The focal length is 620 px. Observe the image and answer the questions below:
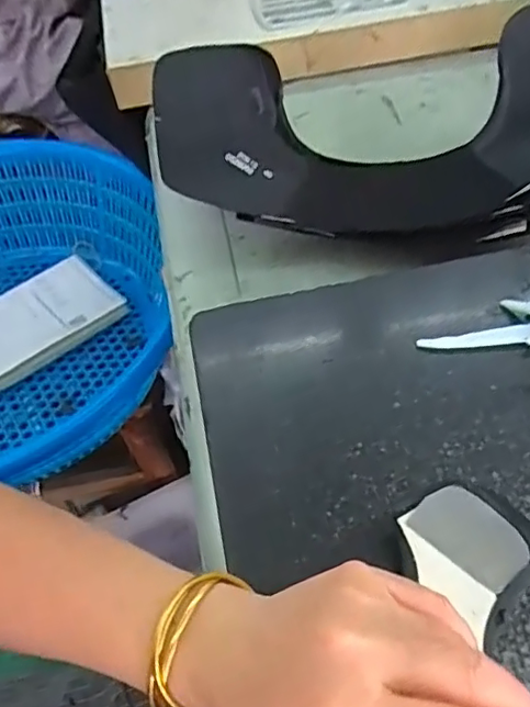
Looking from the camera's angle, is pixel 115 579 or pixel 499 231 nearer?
pixel 115 579

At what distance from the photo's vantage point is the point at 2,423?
0.77m

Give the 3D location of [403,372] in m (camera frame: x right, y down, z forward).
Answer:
(0.080, 0.012, 0.354)

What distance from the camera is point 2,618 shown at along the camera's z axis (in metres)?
0.27

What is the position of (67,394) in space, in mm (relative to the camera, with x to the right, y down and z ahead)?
(-240, 54, 792)

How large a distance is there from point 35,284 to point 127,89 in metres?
0.36

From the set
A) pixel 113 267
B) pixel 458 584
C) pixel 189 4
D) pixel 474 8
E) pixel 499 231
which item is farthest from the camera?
pixel 113 267

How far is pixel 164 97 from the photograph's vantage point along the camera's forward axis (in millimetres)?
443

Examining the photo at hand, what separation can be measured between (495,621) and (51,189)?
0.89 m

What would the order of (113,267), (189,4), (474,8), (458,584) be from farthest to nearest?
1. (113,267)
2. (189,4)
3. (474,8)
4. (458,584)

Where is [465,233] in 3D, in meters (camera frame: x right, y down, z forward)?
(0.136, -0.079, 0.422)

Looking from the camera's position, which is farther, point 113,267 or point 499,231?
point 113,267

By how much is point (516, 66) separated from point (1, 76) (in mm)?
901

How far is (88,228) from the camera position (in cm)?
95.2

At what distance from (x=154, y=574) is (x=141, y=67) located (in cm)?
50.3

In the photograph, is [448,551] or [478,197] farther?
[478,197]

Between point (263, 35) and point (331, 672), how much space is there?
0.59 metres

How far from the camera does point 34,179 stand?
3.141 feet

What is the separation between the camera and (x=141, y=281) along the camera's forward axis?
2.955ft

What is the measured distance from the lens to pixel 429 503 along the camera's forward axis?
0.929ft

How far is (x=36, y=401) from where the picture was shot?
790mm

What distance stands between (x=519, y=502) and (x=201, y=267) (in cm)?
28.3

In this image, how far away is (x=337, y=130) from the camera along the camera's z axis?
0.61 metres
